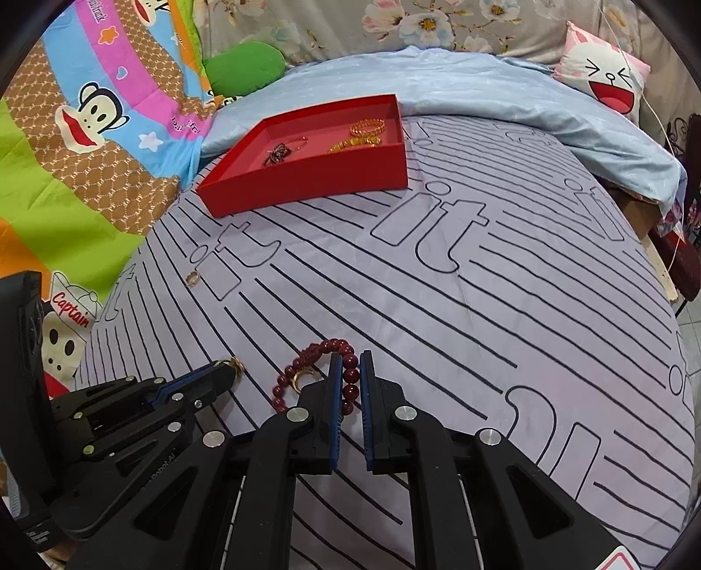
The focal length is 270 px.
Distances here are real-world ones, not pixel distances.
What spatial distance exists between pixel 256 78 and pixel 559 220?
1098mm

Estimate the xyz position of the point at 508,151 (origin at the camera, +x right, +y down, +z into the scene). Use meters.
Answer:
(0.202, -0.186, 0.274)

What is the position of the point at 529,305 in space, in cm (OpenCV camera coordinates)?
(12.1, 0.7, 15.7)

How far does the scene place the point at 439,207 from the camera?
0.749ft

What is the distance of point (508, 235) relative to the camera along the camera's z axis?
194mm

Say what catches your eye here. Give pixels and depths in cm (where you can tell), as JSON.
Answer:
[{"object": "colourful quilt", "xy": [88, 132]}, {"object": "cartoon pillow", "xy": [604, 78]}, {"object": "blue blanket", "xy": [503, 101], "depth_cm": 33.1}]

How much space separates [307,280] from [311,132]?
33.6cm

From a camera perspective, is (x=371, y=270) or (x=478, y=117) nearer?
(x=371, y=270)

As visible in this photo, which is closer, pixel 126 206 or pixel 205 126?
pixel 126 206

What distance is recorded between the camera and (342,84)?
50.0cm

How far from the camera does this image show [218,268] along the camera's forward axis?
0.24m

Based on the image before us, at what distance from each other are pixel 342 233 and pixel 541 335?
0.18 m

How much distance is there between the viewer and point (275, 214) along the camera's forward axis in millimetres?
272

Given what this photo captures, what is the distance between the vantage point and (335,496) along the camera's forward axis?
0.12 metres

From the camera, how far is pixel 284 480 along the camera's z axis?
53mm

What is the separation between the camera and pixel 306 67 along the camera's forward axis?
32.30 inches

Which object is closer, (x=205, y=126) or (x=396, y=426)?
(x=396, y=426)

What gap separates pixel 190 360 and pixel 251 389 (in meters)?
0.07
